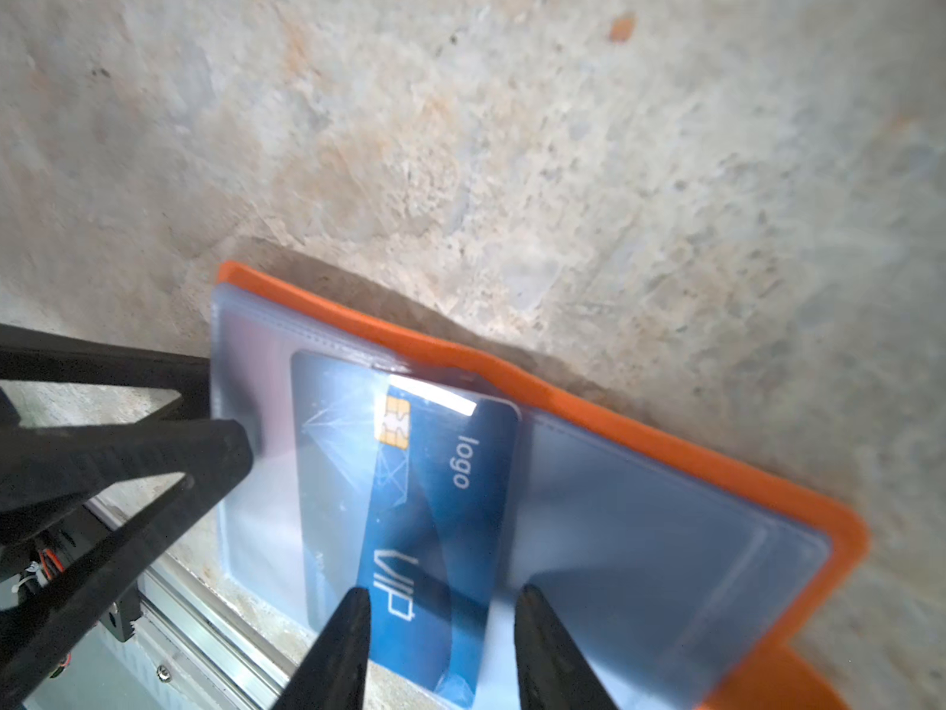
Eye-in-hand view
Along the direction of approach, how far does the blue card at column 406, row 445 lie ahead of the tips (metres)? around 0.012 m
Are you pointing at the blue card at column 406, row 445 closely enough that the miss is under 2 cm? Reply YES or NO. NO
